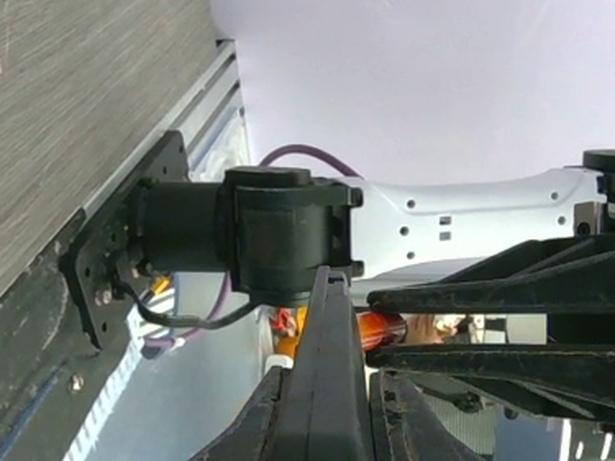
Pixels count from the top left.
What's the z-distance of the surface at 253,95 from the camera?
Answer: 77.6 cm
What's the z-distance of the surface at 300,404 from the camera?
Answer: 9.4 cm
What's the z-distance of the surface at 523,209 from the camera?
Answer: 48.1 cm
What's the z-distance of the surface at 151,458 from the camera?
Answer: 53.0 cm
